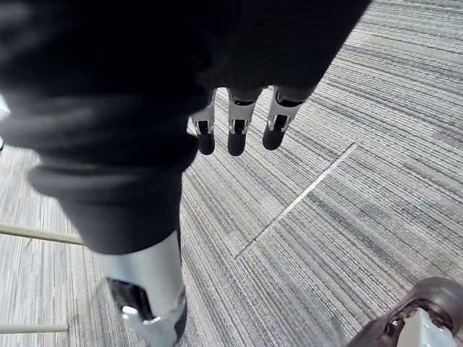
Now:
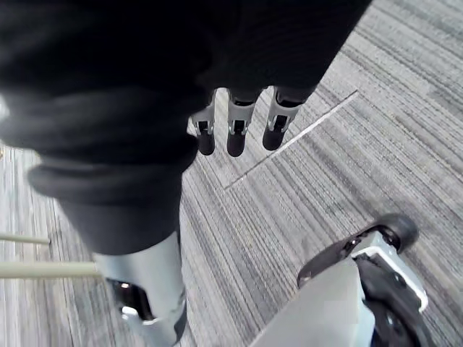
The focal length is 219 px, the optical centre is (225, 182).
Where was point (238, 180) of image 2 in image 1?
[247, 247]
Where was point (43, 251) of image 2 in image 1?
[61, 338]
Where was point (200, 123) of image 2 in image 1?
on the gripper
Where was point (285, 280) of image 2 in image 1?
out of view
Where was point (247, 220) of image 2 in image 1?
[264, 294]
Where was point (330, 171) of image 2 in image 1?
[346, 230]
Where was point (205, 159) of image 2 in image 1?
[211, 226]
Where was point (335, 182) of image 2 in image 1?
[354, 243]
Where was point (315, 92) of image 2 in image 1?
[313, 148]
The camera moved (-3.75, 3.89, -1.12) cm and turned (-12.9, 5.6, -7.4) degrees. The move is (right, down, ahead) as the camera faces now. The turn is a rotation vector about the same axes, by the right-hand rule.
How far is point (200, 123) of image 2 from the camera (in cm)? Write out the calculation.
Match in image 1: it moves with the camera, so can't triangulate
Depth ≈ 15.4 cm
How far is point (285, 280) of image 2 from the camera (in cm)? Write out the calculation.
Match in image 1: out of view, so can't triangulate
Depth ≈ 39.6 cm
